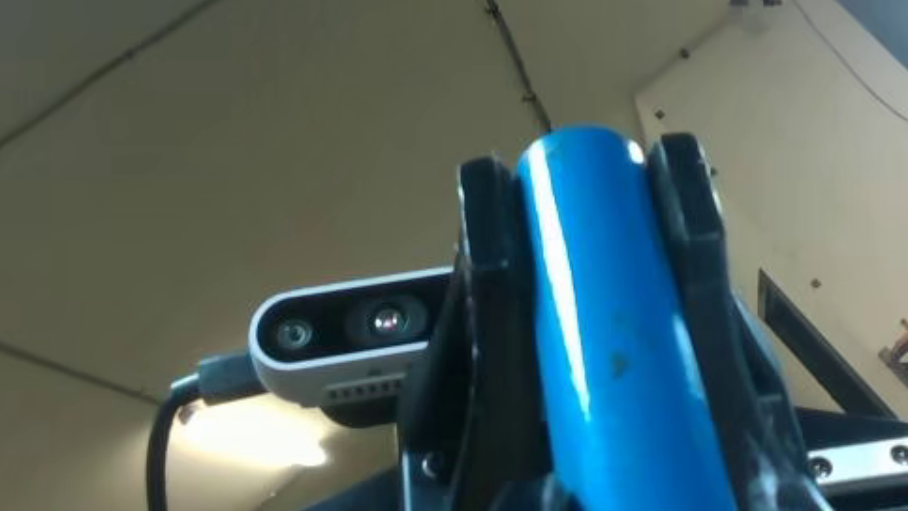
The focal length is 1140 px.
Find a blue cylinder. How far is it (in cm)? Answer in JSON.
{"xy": [640, 464], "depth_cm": 11.4}
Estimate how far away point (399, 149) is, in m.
3.184
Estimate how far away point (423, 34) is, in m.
2.965
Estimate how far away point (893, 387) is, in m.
3.120
